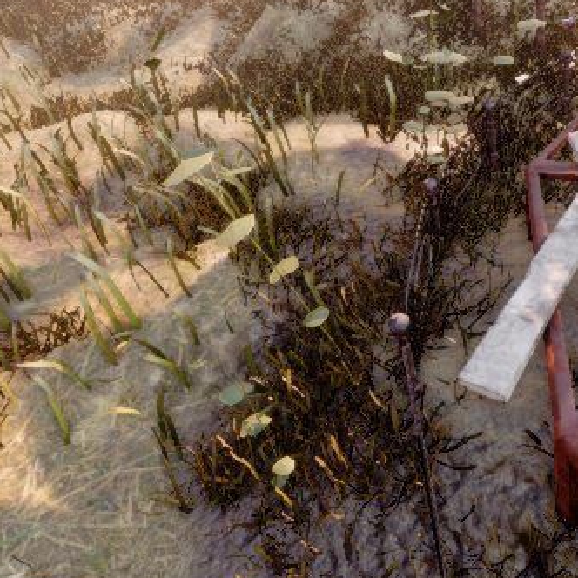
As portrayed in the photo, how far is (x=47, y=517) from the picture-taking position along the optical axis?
16.3 feet

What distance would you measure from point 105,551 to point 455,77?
9.80 m

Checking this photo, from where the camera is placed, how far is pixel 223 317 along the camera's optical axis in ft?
20.8

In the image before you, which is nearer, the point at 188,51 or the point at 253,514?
the point at 253,514

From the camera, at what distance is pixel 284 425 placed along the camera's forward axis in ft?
15.1

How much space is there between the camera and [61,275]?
26.0 feet

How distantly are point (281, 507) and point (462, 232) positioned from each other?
3.71 m

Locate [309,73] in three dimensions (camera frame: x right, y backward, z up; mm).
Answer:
(486, -12689, 5113)

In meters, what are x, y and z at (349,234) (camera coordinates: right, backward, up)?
(0.71, -6.36, 0.65)

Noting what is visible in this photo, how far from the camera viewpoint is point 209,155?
4.10m

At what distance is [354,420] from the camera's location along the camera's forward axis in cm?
472

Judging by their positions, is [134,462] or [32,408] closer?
[134,462]

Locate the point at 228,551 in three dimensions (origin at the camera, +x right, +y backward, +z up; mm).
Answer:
(-359, -4315, -1765)

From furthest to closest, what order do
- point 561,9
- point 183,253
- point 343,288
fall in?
point 561,9 → point 183,253 → point 343,288

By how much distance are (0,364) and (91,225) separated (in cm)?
218

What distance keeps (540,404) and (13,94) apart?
49.1ft

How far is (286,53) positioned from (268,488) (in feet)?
37.3

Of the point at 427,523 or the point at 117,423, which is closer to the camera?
the point at 427,523

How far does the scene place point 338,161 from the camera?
838cm

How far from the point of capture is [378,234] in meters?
6.76

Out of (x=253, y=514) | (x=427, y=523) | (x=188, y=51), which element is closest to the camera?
(x=427, y=523)

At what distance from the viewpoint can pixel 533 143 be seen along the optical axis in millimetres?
7363

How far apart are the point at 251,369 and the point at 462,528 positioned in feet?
7.94
